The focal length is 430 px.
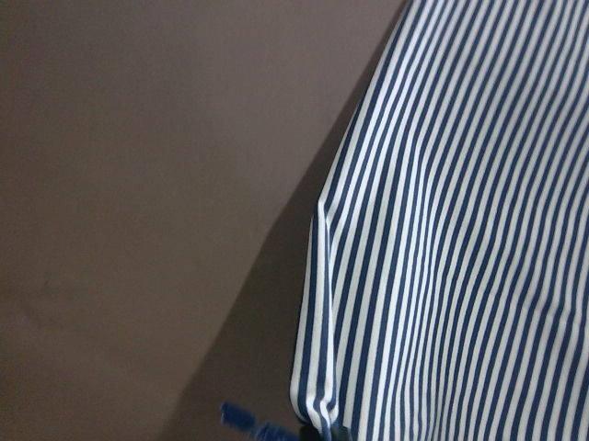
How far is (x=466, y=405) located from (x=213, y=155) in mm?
191

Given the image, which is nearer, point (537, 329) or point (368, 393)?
point (368, 393)

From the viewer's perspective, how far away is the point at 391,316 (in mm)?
217

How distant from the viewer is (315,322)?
170 millimetres

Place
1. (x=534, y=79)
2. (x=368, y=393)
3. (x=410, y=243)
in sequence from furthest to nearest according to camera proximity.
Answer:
1. (x=534, y=79)
2. (x=410, y=243)
3. (x=368, y=393)

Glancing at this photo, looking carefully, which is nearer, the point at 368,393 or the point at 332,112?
the point at 368,393

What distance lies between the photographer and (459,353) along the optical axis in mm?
236

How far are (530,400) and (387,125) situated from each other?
16.9 centimetres

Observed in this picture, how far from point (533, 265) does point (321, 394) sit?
155mm

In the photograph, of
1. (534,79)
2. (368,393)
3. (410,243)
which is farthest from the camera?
(534,79)

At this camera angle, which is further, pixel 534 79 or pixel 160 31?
pixel 534 79

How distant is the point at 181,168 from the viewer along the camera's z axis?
22.3cm

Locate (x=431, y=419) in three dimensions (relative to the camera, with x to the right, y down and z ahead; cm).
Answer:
(7.2, 10.5, 22.8)

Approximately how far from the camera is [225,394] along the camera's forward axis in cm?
22.6

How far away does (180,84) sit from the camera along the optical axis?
0.22 meters

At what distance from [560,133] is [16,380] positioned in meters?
0.33

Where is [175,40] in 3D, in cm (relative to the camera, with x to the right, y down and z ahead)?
(-6.2, -9.5, 22.3)

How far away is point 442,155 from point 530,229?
6.6cm

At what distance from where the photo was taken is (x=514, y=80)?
0.813 ft

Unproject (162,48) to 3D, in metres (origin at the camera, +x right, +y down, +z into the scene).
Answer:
(-0.069, -0.091, 0.222)

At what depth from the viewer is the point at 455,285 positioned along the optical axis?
0.783 ft

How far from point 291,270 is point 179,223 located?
0.06 metres

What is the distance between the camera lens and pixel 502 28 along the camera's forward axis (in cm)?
24.7
